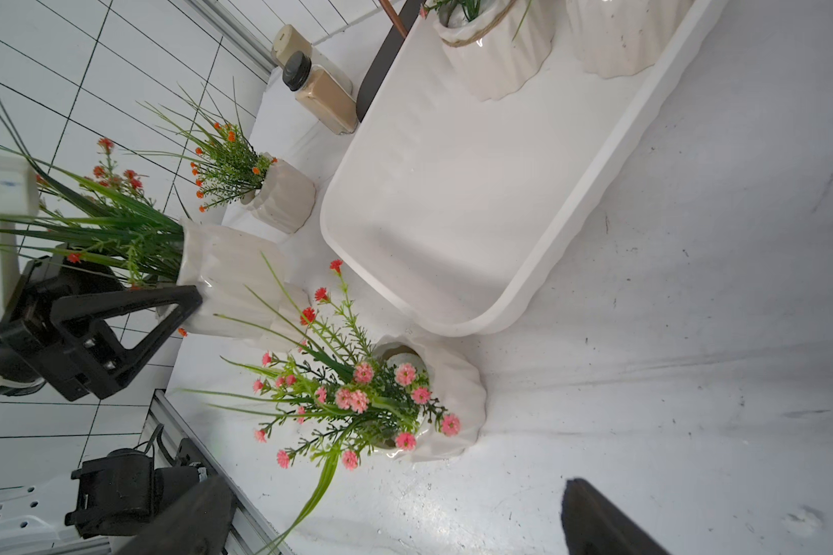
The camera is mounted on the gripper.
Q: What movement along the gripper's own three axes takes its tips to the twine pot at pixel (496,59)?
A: 9.0 cm right, 13.5 cm up, 30.8 cm forward
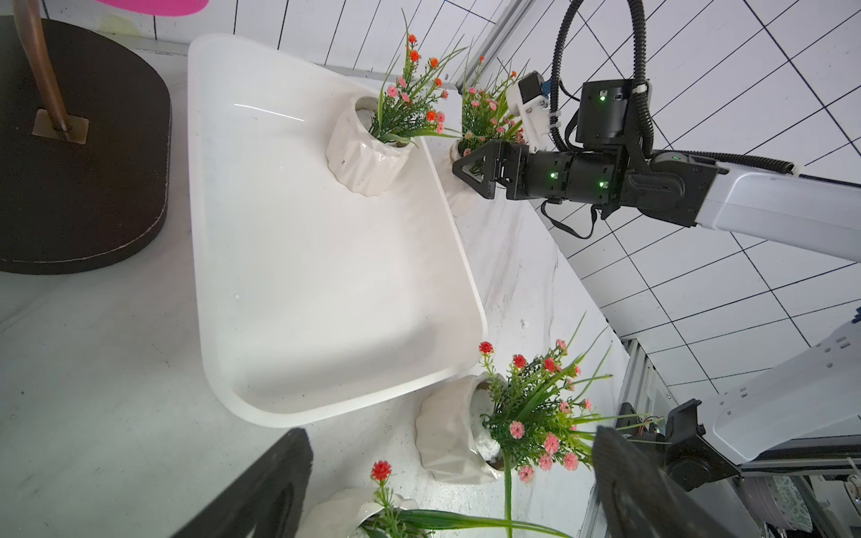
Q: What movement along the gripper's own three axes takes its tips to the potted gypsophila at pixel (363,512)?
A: 5.0 cm left, 12.4 cm down, 4.2 cm forward
